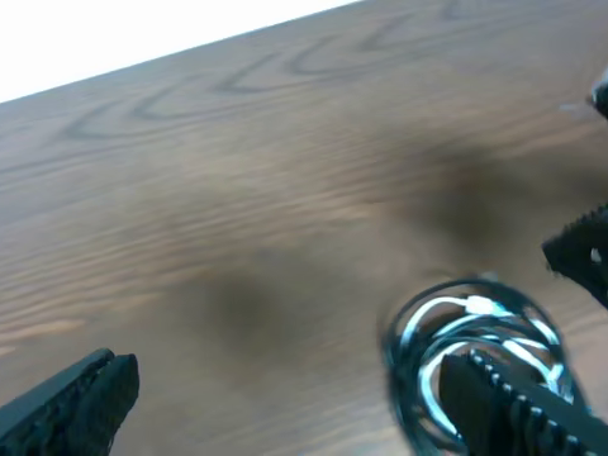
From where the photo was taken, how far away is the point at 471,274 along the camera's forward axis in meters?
0.374

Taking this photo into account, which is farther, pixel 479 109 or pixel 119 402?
pixel 479 109

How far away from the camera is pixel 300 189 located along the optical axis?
0.429 meters

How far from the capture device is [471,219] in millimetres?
404

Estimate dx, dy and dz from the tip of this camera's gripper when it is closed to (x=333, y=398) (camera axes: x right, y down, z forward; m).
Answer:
(0.027, 0.099, 0.226)

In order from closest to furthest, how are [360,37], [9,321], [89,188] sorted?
[9,321] < [89,188] < [360,37]

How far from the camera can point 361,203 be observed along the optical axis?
1.372ft

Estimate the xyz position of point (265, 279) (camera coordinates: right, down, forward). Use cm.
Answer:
(-3.6, 4.7, 37.6)

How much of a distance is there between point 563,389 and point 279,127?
1.201 feet

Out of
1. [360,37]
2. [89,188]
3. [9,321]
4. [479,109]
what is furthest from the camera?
[360,37]

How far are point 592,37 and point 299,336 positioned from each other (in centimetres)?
54.7

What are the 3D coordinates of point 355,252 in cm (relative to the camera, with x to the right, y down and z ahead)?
(4.8, 2.3, 38.8)

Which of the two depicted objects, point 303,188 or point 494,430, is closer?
point 494,430

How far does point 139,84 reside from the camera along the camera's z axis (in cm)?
52.8

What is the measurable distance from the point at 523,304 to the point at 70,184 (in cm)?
46.5

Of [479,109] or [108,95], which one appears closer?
[479,109]

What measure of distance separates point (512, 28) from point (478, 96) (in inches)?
5.98

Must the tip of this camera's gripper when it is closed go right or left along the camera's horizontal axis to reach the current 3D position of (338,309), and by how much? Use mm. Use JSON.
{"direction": "right", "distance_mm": 34}

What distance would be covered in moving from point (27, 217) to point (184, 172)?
17.0 centimetres

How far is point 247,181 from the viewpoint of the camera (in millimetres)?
437

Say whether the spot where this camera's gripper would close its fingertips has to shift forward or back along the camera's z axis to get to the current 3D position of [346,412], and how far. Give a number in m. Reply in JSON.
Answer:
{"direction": "forward", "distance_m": 0.220}

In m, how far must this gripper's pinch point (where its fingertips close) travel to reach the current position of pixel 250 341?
0.262

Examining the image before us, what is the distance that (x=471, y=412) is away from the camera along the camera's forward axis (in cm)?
9.1

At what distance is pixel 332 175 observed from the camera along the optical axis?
1.438ft

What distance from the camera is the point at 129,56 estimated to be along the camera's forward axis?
1.779 feet

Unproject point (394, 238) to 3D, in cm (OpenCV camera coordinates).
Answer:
(8.6, 1.0, 39.5)

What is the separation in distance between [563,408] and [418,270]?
12.40 inches
